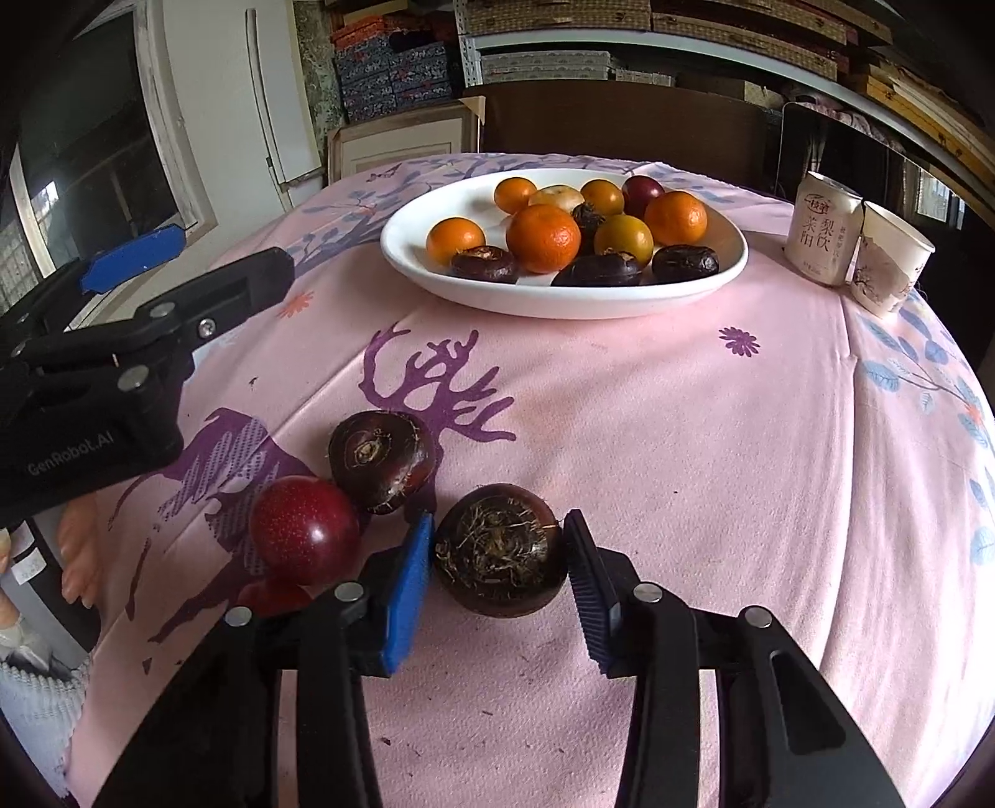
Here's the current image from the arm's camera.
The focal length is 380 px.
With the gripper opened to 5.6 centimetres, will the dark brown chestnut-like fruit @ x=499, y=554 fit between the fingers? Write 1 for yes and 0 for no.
1
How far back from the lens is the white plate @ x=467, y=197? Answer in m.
about 0.303 metres
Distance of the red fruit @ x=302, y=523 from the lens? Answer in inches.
about 4.1 inches
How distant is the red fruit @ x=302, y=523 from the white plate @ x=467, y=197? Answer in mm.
about 309 millimetres
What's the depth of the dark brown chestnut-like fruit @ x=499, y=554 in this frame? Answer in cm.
about 10.2 centimetres
